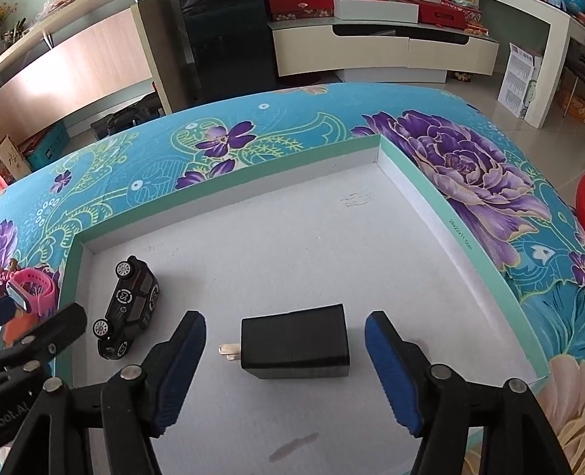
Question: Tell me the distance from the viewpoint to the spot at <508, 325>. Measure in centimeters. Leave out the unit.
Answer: 13.6

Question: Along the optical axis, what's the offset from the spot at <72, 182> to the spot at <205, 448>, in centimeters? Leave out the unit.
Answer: -16.4

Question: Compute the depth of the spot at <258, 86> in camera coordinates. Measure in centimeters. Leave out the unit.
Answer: 113.1

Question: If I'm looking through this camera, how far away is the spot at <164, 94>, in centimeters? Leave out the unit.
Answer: 81.8

